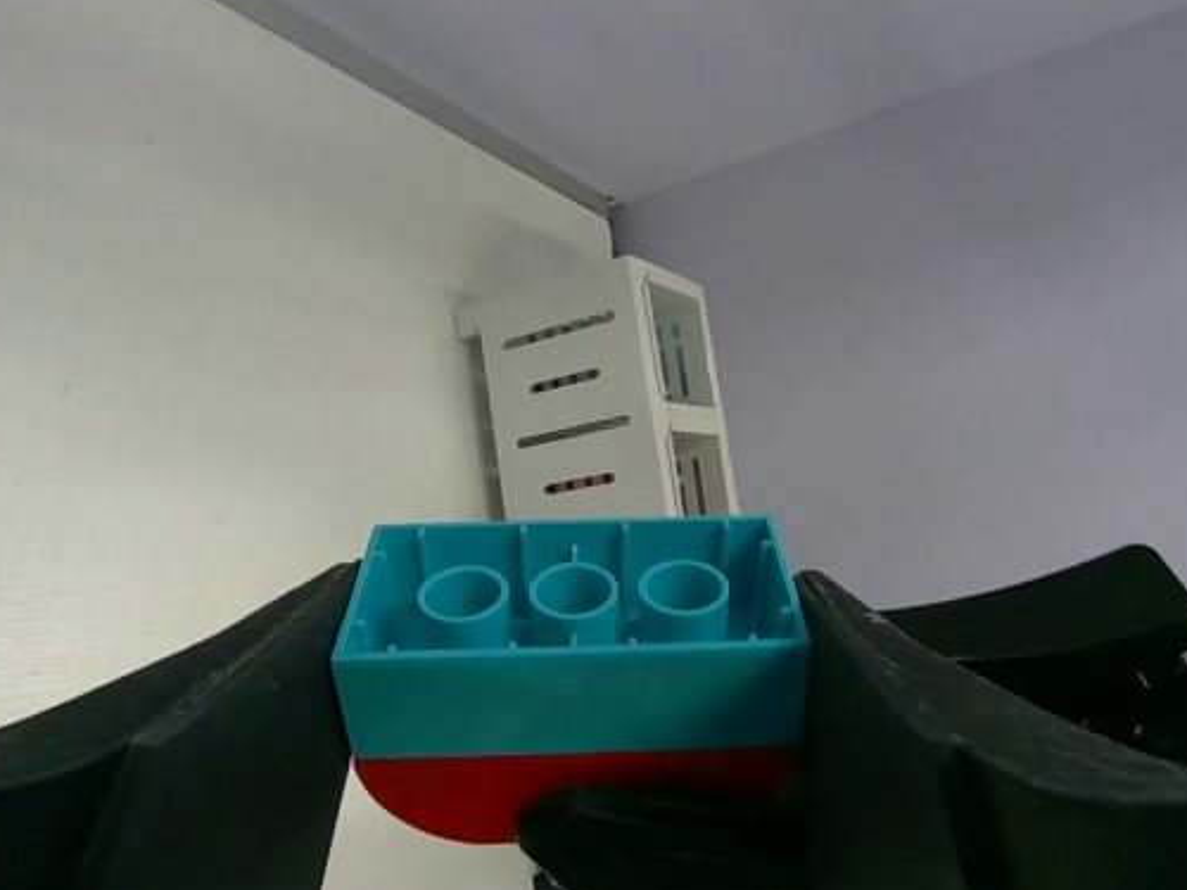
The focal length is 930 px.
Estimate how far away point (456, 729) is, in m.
0.126
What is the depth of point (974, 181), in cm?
70.7
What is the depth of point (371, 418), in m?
0.509
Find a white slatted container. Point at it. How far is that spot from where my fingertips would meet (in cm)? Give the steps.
Where the fingertips would meet: pixel (571, 587), depth ~ 14.9 cm
White slatted container: pixel (597, 354), depth ~ 53.9 cm
Ahead = object depth - fingertip depth = 53.9 - 14.9 = 39.0 cm
Right of the fingertips ~ 0.0 cm
Down from the fingertips ~ -9.0 cm
Straight-line distance = sqrt(ahead**2 + right**2 + down**2) = sqrt(39.0**2 + 0.0**2 + (-9.0)**2) = 40.0 cm
